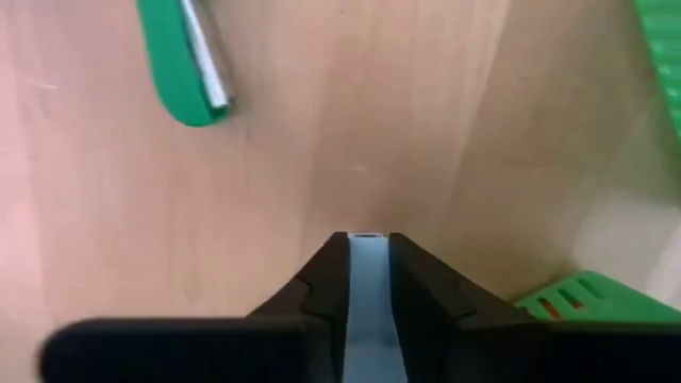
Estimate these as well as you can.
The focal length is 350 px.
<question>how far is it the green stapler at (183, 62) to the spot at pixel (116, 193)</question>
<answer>5.7 cm</answer>
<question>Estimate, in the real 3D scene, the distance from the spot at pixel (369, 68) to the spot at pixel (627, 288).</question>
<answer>10.8 cm</answer>
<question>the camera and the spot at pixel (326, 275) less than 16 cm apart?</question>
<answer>yes</answer>
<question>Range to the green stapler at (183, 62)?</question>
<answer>9.0 cm</answer>
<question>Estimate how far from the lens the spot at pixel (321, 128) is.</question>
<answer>11.0 cm</answer>
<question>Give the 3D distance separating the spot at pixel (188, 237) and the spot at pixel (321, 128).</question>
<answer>6.3 cm</answer>
